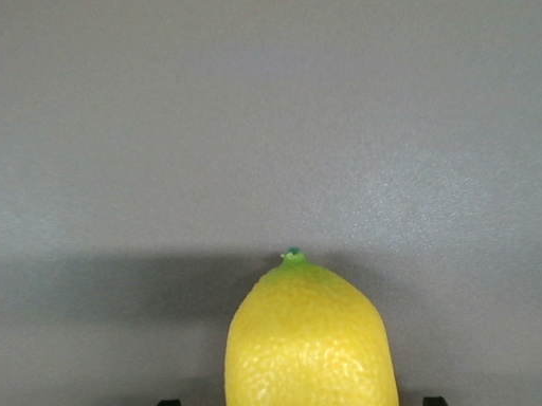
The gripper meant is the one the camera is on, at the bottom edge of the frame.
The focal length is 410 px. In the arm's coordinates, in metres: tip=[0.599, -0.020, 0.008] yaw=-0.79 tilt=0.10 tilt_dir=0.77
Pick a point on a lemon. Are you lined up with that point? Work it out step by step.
Lemon: at (312, 387)
Where the gripper would land: (303, 404)
Offset right in the picture: about 0.005 m
Offset up in the picture: about 0.022 m
Picture right, in the arm's axes = (cos(yaw), sin(yaw)) = (cos(-0.79), sin(-0.79)) = (0.704, -0.710)
Picture up, in the arm's axes = (-sin(yaw), cos(yaw)) = (0.710, 0.704)
Move = offset right * picture right + offset up * picture up = 0.005 * (0.704, -0.710) + 0.022 * (0.710, 0.704) = (0.019, 0.012) m
New position = tip + move = (0.599, -0.020) + (0.019, 0.012) = (0.618, -0.008) m
Distance to move = sqrt(0.019^2 + 0.012^2) = 0.022 m
Lined up (within 0.02 m)? 0.022 >= 0.02, so no
